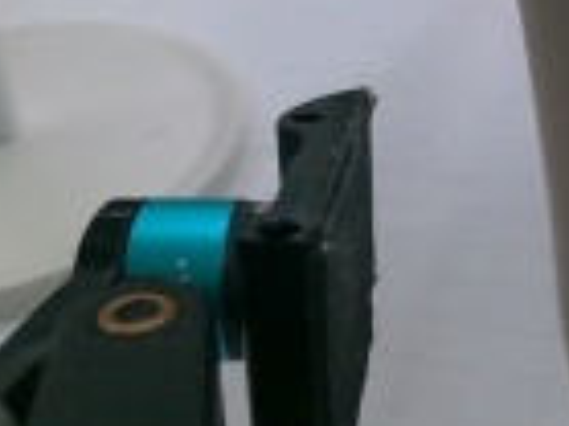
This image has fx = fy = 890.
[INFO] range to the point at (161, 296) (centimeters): 7
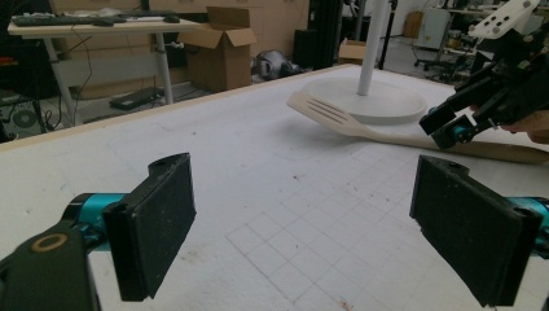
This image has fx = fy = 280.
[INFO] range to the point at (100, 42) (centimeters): 196
